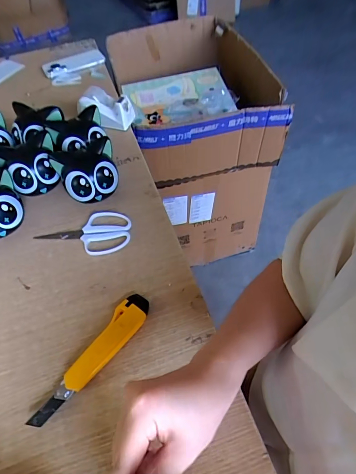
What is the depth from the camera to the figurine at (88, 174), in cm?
55.1
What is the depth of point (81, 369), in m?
0.394
